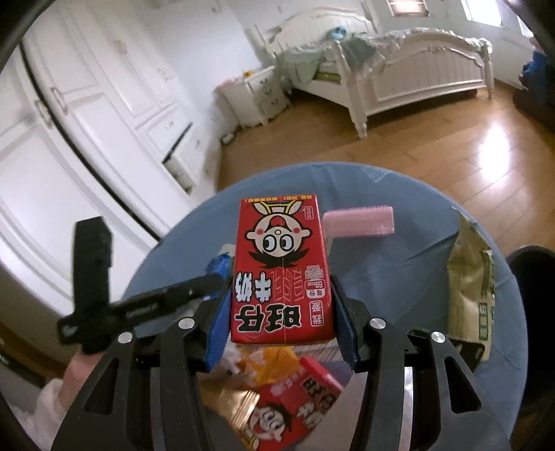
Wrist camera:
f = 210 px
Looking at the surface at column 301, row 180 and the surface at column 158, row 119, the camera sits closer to the surface at column 301, row 180.
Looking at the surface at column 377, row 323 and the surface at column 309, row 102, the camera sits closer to the surface at column 377, row 323.
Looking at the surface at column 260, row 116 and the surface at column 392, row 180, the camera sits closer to the surface at column 392, row 180.
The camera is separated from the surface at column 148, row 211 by 691 mm.
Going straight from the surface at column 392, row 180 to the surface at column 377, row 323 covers 213 mm.
